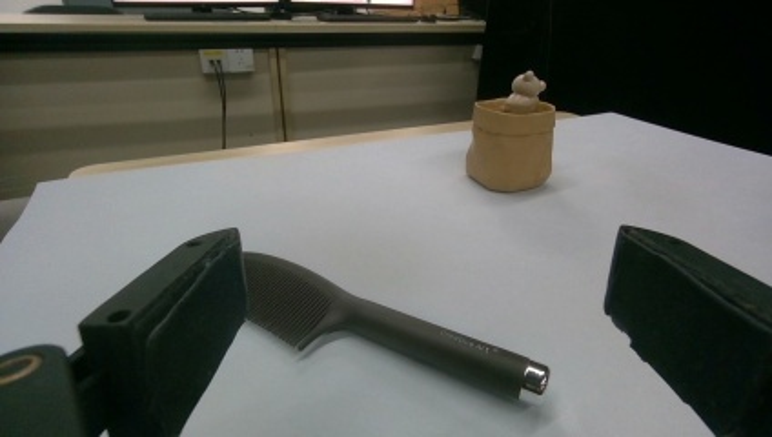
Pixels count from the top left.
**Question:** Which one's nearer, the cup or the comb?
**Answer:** the comb

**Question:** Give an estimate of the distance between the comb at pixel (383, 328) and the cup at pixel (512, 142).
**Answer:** 23.0 centimeters

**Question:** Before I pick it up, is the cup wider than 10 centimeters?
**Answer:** no

